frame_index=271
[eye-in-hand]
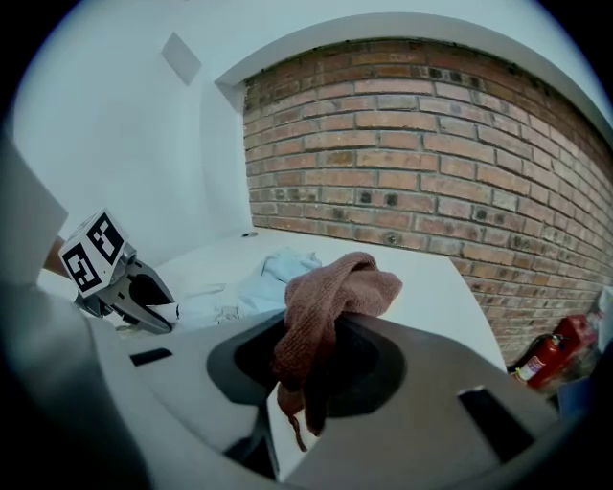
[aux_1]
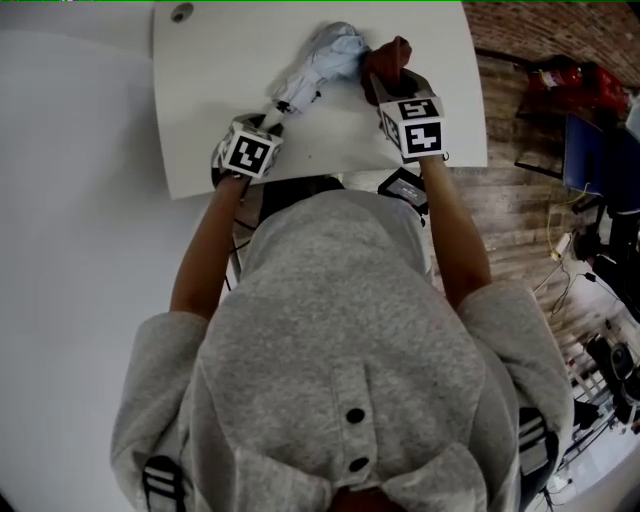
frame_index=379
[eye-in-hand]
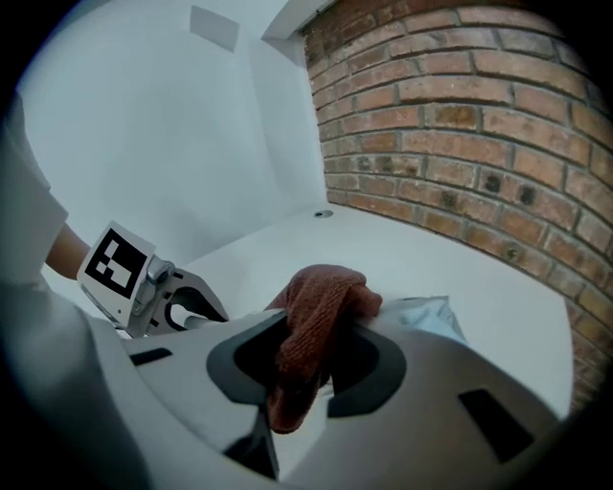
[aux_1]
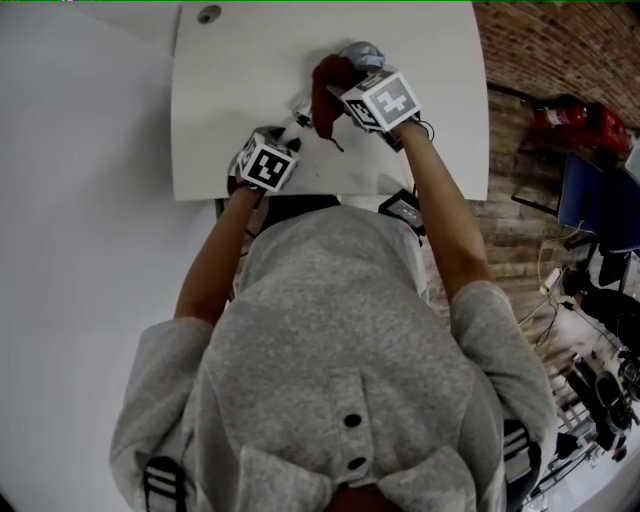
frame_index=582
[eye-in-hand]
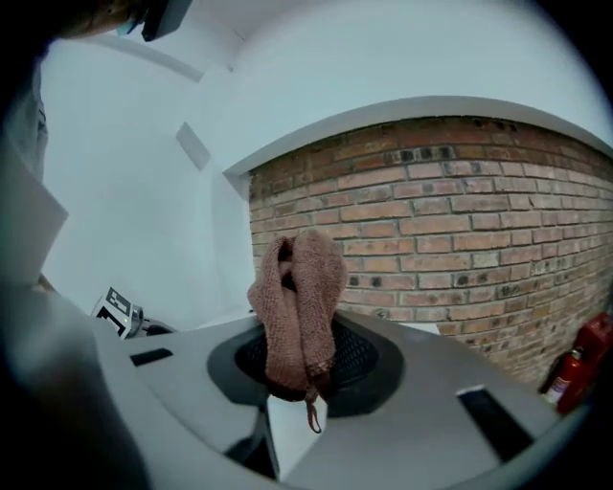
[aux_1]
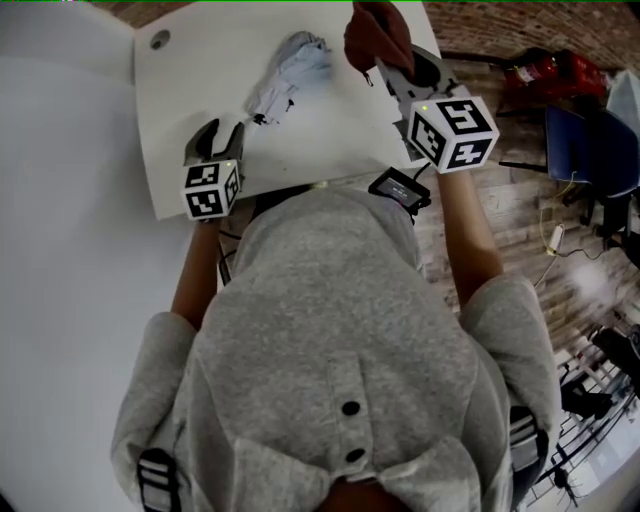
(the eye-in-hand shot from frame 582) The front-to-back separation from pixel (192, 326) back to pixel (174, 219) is 0.099m.
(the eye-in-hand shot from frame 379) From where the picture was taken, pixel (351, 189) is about 0.466m away.
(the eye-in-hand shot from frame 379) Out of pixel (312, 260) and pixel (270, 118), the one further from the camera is pixel (270, 118).
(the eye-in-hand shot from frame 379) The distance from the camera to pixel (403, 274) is 0.226m.
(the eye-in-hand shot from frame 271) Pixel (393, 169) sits 0.358m from the camera.
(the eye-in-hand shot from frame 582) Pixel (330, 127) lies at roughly 0.414m from the camera.
